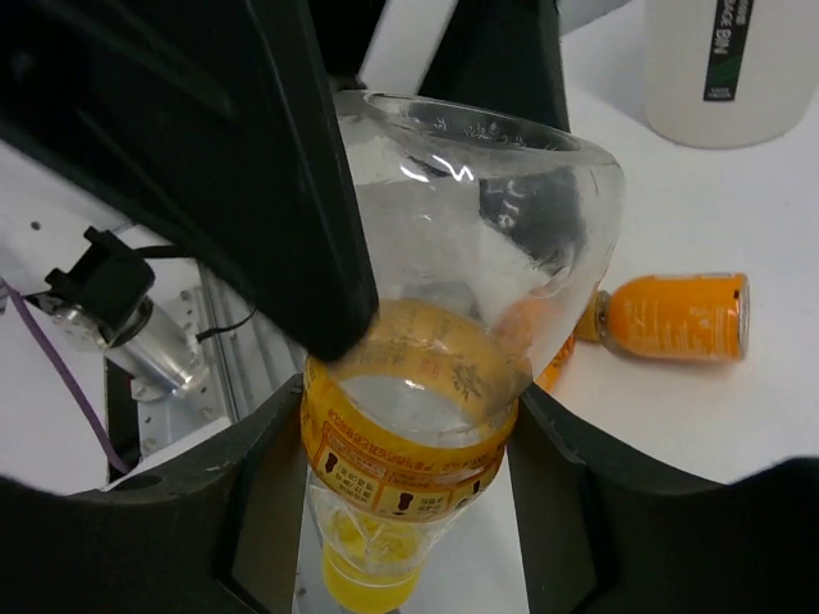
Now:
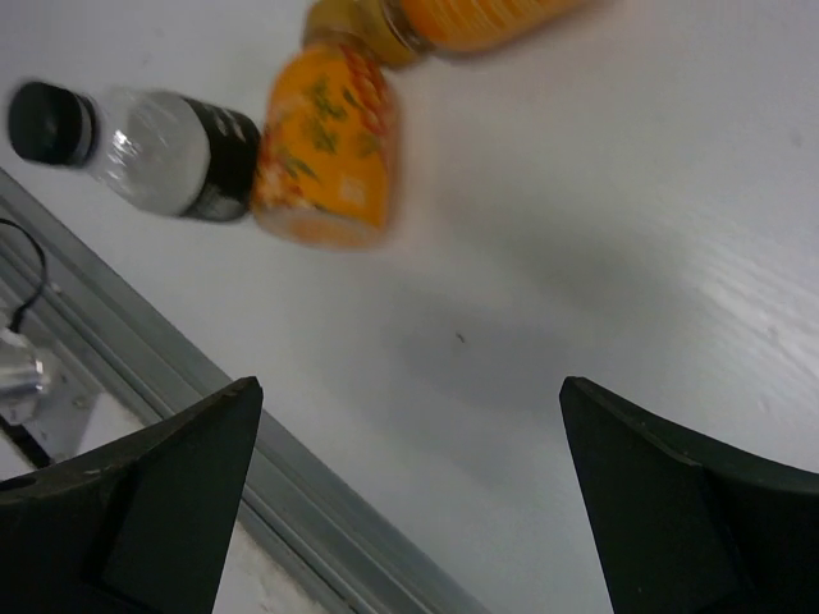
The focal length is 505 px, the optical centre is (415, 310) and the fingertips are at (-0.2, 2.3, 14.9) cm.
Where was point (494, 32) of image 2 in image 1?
[656, 349]
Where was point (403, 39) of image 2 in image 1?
[598, 325]
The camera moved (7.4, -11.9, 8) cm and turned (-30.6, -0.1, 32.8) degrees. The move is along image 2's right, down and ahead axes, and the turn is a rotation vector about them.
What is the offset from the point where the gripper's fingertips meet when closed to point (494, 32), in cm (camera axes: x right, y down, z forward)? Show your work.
In image 1: (656, 349)
Lens distortion: small
With the camera's turn undone = (656, 349) rotated by (30.6, 0.1, -32.8) degrees = (597, -99)
Shift in y = -99 - 32 = -131 px
Pixels from centre = -99 - 310 = -409 px
Depth = (focal length * move down - pixels from centre * move ahead) / shift = (505 * (-11.9) - (-409) * 8) / (-131) = (-6009.5 - (-3272)) / (-131) = -2737.5 / (-131) = 20.9 cm
Right of the camera = (x - centre x) * depth / focal length = (494 - 415) * 20.9 / 505 = 3.3 cm
Down from the camera = (y - centre y) * depth / focal length = (32 - 310) * 20.9 / 505 = -11.5 cm
From the fingertips = (right, down, depth) - fingertips = (3.3, -11.5, 20.9) - (-0.2, 2.3, 14.9) = (3.5, -13.8, 6.0) cm
If I closed now, would that point be between the fingertips? no
